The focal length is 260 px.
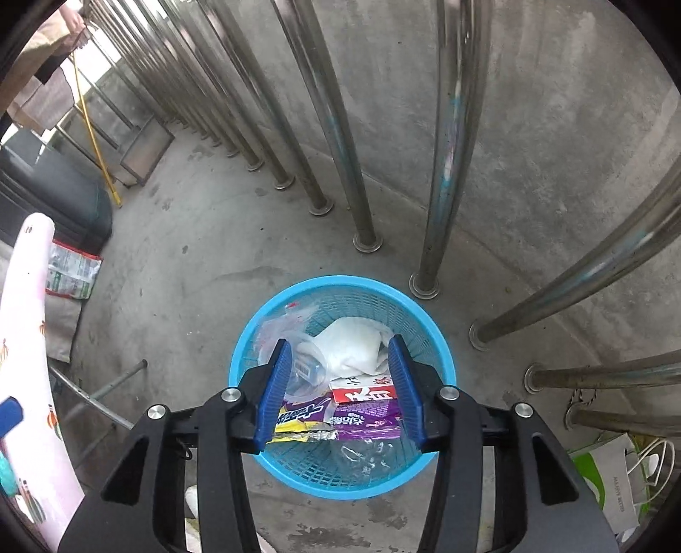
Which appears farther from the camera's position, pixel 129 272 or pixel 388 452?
pixel 129 272

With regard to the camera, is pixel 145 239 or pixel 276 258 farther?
pixel 145 239

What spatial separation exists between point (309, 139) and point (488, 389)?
723mm

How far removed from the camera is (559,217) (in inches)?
9.97

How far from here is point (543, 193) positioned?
249 millimetres

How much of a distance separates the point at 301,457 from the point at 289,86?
0.702 m

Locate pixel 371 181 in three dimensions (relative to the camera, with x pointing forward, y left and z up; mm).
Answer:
(579, -79, 232)

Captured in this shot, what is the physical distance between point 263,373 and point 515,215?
0.399m

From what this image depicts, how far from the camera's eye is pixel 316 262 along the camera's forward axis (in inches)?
21.42

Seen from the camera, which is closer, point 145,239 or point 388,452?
point 388,452

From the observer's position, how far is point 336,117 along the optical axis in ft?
0.852

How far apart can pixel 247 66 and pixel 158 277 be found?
639 millimetres

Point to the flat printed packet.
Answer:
(72,268)

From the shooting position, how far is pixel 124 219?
0.850 metres

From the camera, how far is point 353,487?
209 mm

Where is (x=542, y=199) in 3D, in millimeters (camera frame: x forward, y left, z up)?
(257, -272, 108)

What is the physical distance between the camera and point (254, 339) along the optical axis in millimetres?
301

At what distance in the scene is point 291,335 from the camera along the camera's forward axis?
0.324m
